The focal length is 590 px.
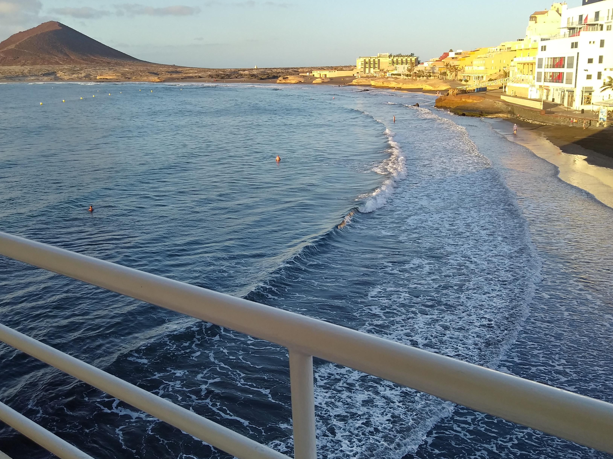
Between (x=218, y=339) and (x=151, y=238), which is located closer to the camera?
(x=218, y=339)

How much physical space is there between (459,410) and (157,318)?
218 inches

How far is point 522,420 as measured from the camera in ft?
2.50

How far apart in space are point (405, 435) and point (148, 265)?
8202mm

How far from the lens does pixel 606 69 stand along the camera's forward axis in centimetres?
4629

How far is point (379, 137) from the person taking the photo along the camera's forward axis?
4100cm

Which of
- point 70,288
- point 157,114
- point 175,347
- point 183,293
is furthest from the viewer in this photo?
point 157,114

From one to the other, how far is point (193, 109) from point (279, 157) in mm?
47259

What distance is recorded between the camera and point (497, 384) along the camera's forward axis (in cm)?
79

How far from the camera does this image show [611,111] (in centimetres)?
4235

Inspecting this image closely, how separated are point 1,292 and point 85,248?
319cm

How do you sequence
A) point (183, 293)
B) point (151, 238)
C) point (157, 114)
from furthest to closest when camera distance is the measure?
point (157, 114) > point (151, 238) > point (183, 293)

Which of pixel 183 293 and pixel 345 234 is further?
pixel 345 234

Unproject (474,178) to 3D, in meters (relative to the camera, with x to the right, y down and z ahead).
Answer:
(7.03, -2.13, 24.89)

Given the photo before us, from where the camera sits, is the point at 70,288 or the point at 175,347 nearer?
the point at 175,347

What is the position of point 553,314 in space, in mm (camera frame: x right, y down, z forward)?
(4330, 1492, 10526)

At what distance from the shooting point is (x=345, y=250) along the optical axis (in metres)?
14.9

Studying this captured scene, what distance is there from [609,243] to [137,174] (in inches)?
756

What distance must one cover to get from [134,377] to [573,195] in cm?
1806

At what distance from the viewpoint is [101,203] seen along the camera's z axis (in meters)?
20.3

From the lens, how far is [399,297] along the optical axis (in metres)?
11.5

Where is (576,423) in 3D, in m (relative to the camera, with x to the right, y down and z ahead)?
(0.34, 0.24, 0.75)

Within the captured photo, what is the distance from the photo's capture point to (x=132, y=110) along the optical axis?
73.5 m
